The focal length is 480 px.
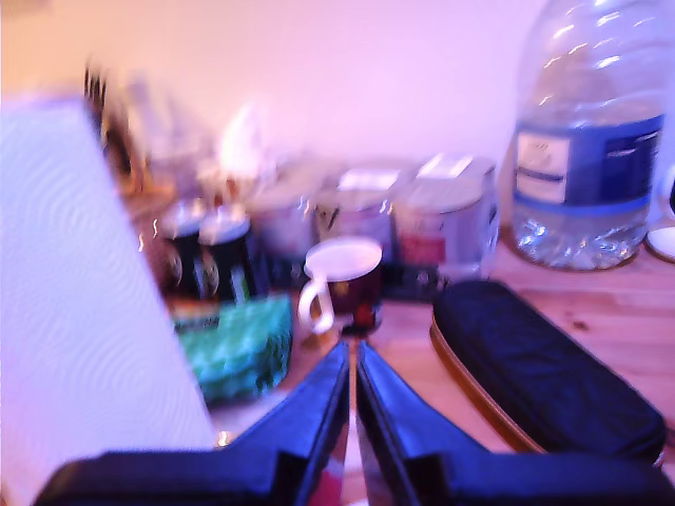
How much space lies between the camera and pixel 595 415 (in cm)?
31.5

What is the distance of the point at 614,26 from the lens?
467 mm

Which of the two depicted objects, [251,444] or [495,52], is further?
[495,52]

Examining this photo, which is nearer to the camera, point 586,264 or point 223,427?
point 223,427

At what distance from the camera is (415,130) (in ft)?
2.242

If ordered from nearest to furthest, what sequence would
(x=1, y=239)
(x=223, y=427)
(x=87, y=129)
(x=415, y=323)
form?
1. (x=1, y=239)
2. (x=87, y=129)
3. (x=223, y=427)
4. (x=415, y=323)

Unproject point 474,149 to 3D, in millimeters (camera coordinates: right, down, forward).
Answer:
(181, -149, 670)

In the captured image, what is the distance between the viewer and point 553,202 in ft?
1.775

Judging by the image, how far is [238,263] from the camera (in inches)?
21.48

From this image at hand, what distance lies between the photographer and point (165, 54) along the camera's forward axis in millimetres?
753

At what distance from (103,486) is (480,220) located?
0.502 metres

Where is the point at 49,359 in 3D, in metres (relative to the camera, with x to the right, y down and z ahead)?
(-0.139, 0.049, 0.225)

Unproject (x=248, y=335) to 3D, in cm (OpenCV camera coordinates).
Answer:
(-8.8, 7.3, 43.6)

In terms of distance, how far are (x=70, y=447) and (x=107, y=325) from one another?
0.063 metres

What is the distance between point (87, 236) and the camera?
230 mm

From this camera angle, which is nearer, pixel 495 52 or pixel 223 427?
pixel 223 427

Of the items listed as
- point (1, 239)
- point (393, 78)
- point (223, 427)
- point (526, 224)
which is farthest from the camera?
point (393, 78)

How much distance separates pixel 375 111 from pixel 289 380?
412mm

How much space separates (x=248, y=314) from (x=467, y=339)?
24.3cm

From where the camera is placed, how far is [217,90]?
752 mm

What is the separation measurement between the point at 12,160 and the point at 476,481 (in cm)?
23.3

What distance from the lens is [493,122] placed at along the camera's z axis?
64.7 cm

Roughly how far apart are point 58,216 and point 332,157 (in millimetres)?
546
